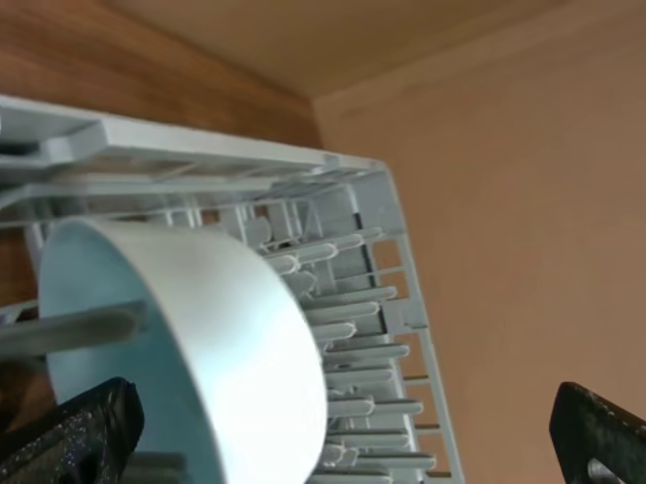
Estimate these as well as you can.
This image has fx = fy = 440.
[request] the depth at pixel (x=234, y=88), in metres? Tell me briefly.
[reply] Depth: 0.397 meters.
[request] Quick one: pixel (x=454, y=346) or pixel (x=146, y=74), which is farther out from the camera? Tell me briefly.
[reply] Pixel (x=454, y=346) lies farther out.
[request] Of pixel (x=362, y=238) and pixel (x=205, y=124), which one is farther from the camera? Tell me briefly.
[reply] It's pixel (x=362, y=238).
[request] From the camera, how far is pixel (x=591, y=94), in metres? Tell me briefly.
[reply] 0.424 meters or so.
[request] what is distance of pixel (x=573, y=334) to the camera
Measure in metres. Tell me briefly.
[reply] It's 0.447 meters away.
